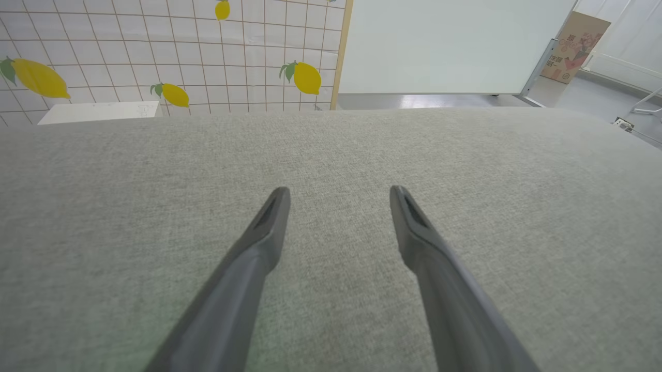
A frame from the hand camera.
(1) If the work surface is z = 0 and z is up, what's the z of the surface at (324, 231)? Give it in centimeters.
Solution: 0.0
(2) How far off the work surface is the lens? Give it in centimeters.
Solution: 9.0
